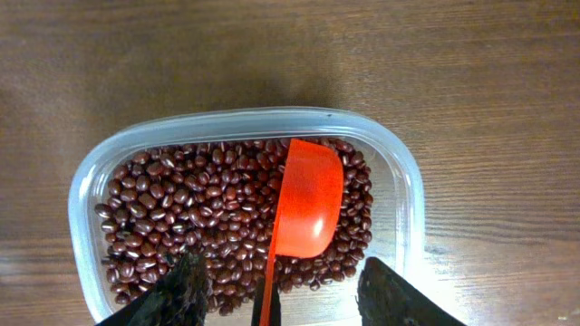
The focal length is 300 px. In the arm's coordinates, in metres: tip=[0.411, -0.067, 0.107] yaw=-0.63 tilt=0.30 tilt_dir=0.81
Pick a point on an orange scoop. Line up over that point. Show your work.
Orange scoop: pixel (311, 193)
Where the gripper would land: (283, 224)
Gap right in the picture ~ 0.013 m
Gap up in the picture ~ 0.014 m
Picture right, in the arm's axes = (cos(yaw), sin(yaw)) = (cos(-0.63), sin(-0.63)) = (0.808, -0.589)
Picture up, in the arm's axes = (-sin(yaw), cos(yaw)) = (0.589, 0.808)
Move = gap right * picture right + gap up * picture up = 0.013 * (0.808, -0.589) + 0.014 * (0.589, 0.808) = (0.019, 0.004) m
New position = tip + move = (0.411, -0.067) + (0.019, 0.004) = (0.430, -0.063) m
Length of the move = sqrt(0.019**2 + 0.004**2) = 0.019 m
Lined up already (within 0.02 m)? 0.019 < 0.02, so yes
